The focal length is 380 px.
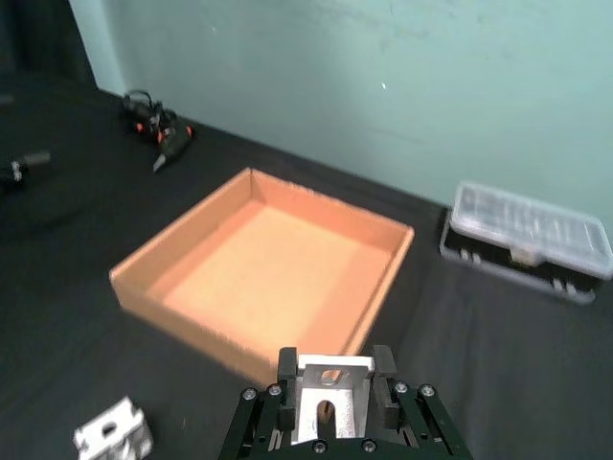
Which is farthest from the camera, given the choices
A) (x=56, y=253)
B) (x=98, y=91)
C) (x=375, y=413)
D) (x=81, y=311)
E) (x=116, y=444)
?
(x=98, y=91)

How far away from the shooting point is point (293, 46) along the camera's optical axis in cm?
76.0

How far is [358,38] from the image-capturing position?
693mm

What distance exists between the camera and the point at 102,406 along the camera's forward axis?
10.28 inches

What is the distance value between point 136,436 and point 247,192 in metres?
0.28

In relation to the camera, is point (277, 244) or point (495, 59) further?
point (495, 59)

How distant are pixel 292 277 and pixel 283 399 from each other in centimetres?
23.4

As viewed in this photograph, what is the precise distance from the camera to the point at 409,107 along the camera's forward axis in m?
0.72

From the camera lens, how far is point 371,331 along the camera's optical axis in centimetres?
33.3

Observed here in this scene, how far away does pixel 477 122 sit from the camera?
2.205 feet

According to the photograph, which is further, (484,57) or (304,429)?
(484,57)

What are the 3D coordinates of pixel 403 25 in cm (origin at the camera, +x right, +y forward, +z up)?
(16.9, 64.5, 35.4)

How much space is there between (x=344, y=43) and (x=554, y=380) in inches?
25.09

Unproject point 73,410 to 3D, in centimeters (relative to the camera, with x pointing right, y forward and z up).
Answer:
(-16.0, 25.8, -12.4)

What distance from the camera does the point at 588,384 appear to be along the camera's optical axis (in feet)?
1.02

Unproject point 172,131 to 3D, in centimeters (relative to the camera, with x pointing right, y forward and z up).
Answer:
(-18.5, 52.3, 13.8)

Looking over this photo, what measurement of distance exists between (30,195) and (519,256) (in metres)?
0.54

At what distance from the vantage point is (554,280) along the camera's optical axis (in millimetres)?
377

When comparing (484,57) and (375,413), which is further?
(484,57)

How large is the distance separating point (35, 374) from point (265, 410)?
0.787 feet

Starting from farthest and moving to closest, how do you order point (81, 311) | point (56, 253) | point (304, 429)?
point (56, 253)
point (81, 311)
point (304, 429)

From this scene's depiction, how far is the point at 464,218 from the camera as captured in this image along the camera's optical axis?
393mm

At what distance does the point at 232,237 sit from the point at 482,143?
20.42 inches
